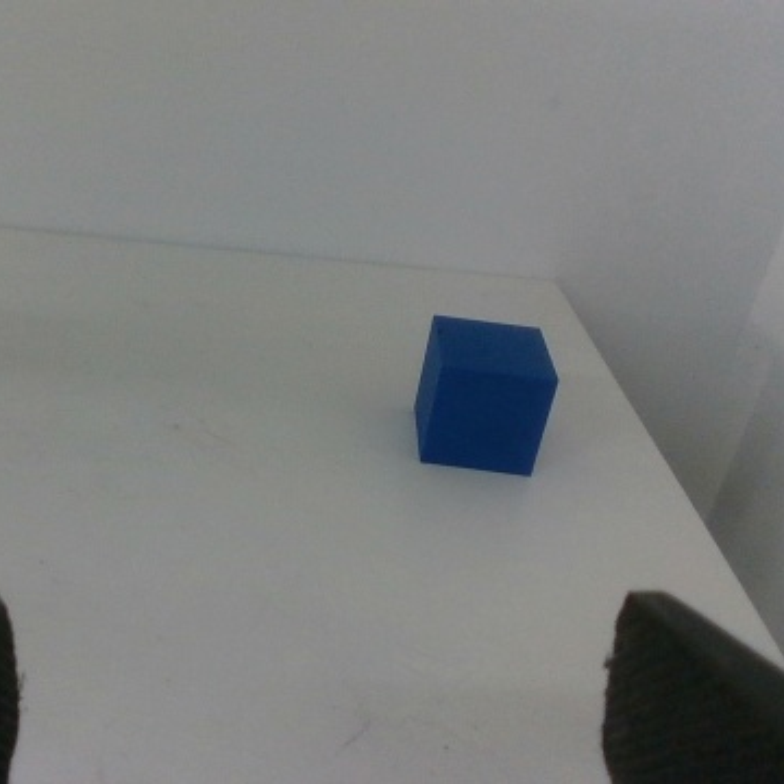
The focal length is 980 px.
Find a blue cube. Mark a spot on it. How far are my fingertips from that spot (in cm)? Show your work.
Where the fingertips would meet: pixel (321, 652), depth ≈ 11.9 cm
Blue cube: pixel (486, 395), depth ≈ 43.2 cm
Ahead = object depth − fingertip depth = 43.2 − 11.9 = 31.3 cm
Right of the fingertips ≈ 9.0 cm
Down from the fingertips ≈ -2.9 cm
Distance = √(ahead² + right² + down²) = √(31.3² + 9.0² + (-2.9)²) = 32.7 cm
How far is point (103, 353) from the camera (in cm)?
50.8
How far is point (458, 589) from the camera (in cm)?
38.2
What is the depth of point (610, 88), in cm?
61.1
